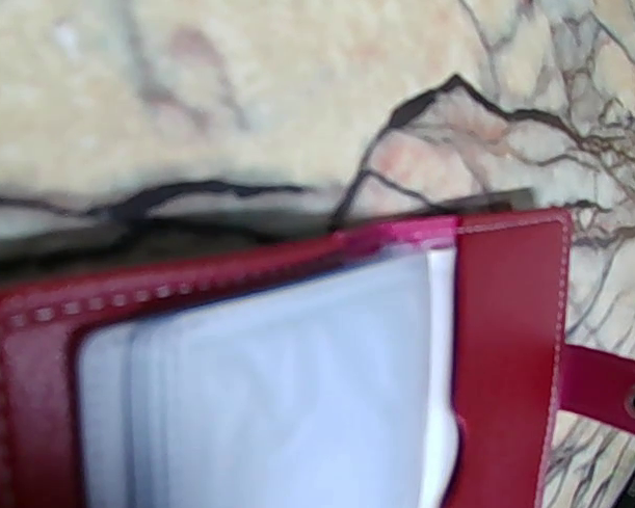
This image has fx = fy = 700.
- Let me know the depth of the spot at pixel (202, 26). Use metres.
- I'd estimate 0.088 m.
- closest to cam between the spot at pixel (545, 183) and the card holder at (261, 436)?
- The card holder at (261, 436).
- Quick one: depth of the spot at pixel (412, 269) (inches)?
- Depth: 4.4 in.
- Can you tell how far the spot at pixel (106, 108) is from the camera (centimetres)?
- It's 7.8 cm away.
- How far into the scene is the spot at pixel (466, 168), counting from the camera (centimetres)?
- Approximately 14.8 cm.
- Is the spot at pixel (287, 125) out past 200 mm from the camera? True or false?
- False
